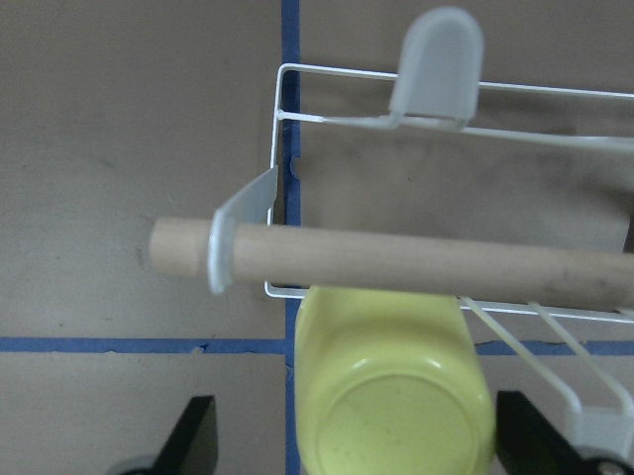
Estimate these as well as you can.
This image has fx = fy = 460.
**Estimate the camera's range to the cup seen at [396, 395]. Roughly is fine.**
13cm from the camera.

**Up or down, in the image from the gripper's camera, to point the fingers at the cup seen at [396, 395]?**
Go up.

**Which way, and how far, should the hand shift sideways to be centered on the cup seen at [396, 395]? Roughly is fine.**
About 1cm right, I think.

